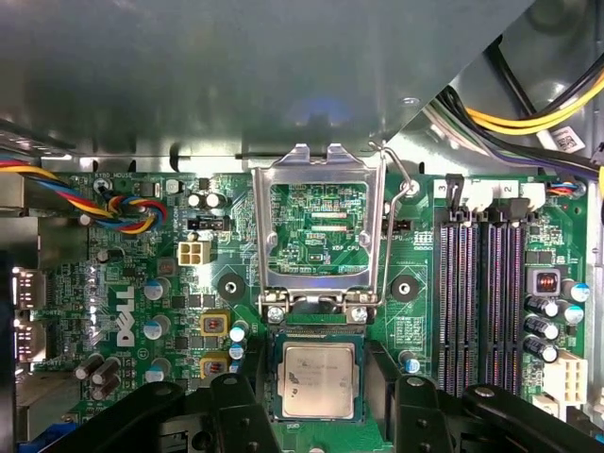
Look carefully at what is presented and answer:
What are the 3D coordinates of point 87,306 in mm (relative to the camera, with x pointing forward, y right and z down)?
(162, -93, 32)

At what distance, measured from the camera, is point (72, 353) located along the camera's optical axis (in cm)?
16.3

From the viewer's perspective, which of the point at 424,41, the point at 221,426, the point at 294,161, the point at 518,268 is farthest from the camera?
the point at 518,268

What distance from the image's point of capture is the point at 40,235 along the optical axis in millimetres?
132

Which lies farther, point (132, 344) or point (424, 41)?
point (132, 344)

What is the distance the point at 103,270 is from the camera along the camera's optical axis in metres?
0.162

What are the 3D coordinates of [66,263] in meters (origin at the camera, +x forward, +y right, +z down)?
(0.149, -0.094, 0.012)

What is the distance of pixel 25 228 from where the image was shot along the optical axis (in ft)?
0.428

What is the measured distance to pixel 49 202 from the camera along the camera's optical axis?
0.480 ft

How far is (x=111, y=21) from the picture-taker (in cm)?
5.6

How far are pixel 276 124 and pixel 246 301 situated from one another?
0.080 m

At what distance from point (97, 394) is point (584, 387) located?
0.199m

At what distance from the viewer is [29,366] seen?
0.159 meters

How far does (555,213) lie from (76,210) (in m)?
0.207

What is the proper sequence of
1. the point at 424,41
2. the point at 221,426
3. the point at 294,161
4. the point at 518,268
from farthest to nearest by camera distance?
the point at 518,268
the point at 294,161
the point at 221,426
the point at 424,41

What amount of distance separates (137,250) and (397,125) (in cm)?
11.8

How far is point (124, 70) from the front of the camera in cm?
7.4

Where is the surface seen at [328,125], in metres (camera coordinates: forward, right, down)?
(0.116, 0.009, -0.033)

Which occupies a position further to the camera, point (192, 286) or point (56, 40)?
point (192, 286)

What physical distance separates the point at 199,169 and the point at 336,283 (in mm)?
79

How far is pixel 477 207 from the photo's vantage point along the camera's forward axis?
14.7cm

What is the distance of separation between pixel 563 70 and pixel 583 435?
0.523ft
